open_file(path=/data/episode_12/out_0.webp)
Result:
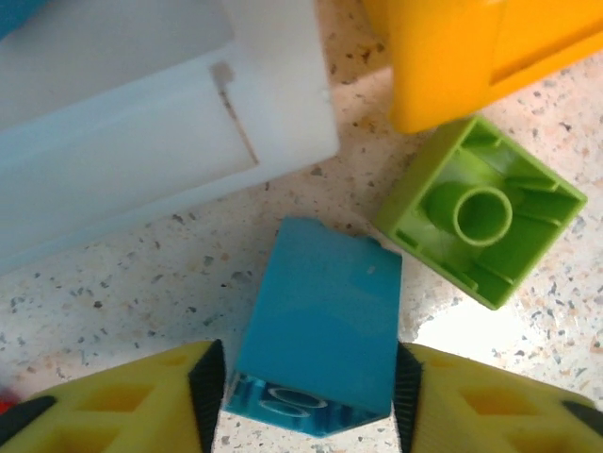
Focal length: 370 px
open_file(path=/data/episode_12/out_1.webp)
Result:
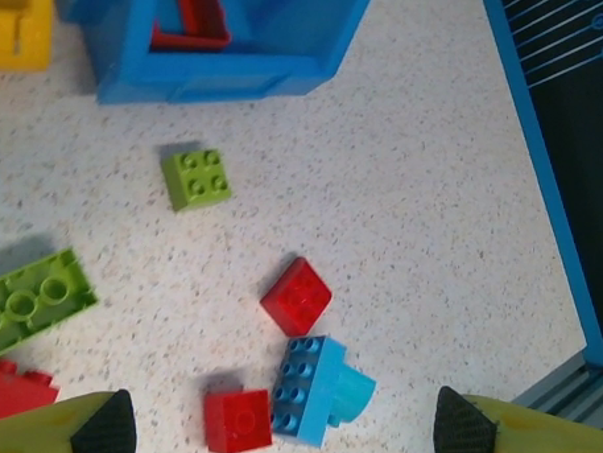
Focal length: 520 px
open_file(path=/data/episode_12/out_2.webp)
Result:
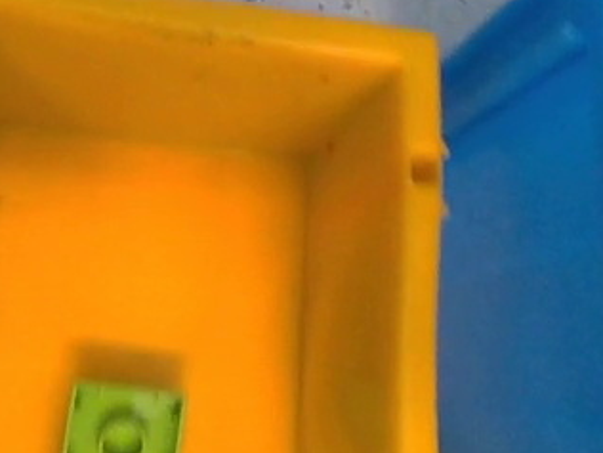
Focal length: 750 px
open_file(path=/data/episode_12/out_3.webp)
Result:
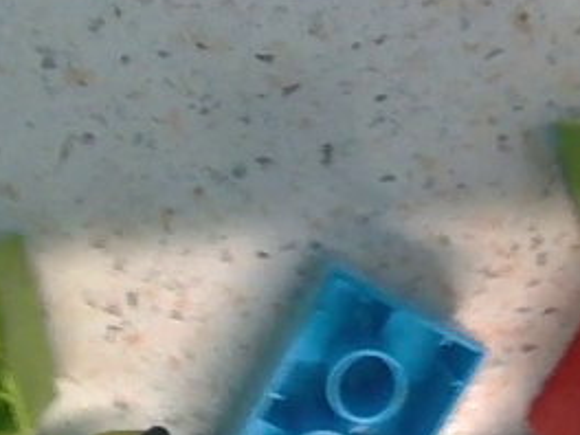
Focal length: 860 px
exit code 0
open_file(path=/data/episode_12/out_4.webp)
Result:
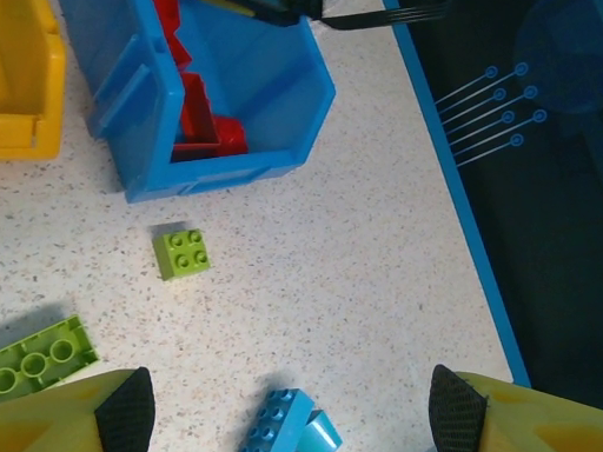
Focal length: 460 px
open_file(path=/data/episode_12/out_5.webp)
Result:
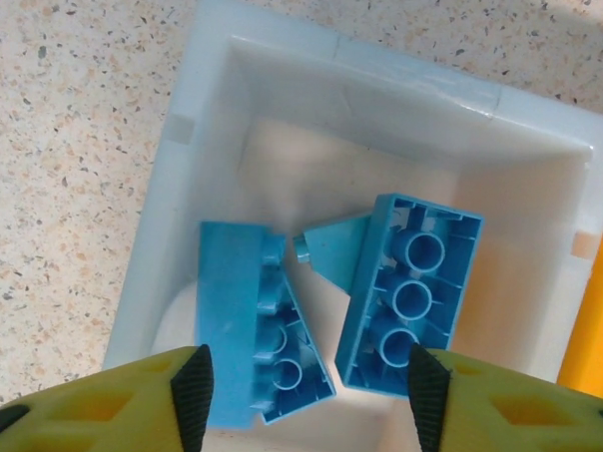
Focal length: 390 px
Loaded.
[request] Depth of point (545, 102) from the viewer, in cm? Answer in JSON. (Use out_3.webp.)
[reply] {"result_cm": 16.7}
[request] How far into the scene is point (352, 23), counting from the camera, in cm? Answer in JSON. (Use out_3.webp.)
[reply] {"result_cm": 16.5}
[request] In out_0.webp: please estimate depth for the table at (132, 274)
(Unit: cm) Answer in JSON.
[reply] {"result_cm": 10.4}
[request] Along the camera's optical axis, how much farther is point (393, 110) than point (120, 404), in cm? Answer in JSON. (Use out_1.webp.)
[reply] {"result_cm": 38.4}
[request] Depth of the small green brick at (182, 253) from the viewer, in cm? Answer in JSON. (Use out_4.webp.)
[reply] {"result_cm": 33.3}
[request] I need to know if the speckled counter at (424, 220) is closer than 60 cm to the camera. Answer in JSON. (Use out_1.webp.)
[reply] {"result": true}
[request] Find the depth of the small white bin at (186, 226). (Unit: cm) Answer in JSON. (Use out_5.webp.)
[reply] {"result_cm": 10.6}
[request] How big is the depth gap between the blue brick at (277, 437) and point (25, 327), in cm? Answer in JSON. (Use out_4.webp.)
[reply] {"result_cm": 5.4}
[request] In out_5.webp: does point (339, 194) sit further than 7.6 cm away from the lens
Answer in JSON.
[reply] {"result": true}
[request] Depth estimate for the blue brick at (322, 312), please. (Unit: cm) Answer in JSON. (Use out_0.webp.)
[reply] {"result_cm": 7.7}
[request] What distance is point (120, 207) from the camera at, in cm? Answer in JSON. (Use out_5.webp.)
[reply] {"result_cm": 17.4}
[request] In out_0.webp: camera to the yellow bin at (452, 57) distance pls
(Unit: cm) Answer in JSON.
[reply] {"result_cm": 5.8}
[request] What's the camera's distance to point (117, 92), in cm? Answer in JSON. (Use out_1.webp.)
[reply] {"result_cm": 26.0}
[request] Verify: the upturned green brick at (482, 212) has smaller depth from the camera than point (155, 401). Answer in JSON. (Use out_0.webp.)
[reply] {"result": false}
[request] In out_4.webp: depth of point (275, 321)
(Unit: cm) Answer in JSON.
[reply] {"result_cm": 39.2}
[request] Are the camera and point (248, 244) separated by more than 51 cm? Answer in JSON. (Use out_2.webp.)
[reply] {"result": false}
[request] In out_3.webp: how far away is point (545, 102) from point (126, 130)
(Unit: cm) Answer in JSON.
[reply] {"result_cm": 8.2}
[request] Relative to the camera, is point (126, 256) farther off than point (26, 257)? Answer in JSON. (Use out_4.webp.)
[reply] {"result": true}
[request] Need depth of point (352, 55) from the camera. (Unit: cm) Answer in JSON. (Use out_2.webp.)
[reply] {"result_cm": 17.2}
